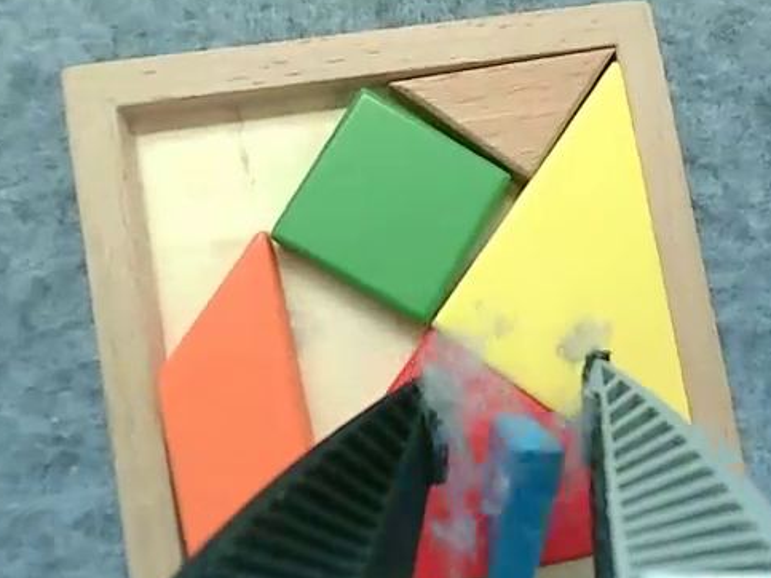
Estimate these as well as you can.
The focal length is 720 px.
1. Relative to the tan triangle seen at (513,99), is steering to the left a move toward or away from it?
away from
2. If a waterline drawn on the image rose steadily from its bottom edge, which of the big yellow triangle seen at (577,267) or the orange parallelogram would it reach last?
the big yellow triangle
3. If the orange parallelogram were shoved sideways into the big yellow triangle seen at (577,267), which side of the orange parallelogram would take the hit, left or right, as the camera sees it?
right
4. Turn this picture through a half turn: is the orange parallelogram then on the right or left of it?
right
5. A person facing the same way as the camera: which side of the tan triangle seen at (513,99) is the green square on for them, right or left?
left
6. A tight bounding box around the green square must grow to also include the big yellow triangle seen at (577,267). Which side edge has to be pushed outward, the left or right one?
right
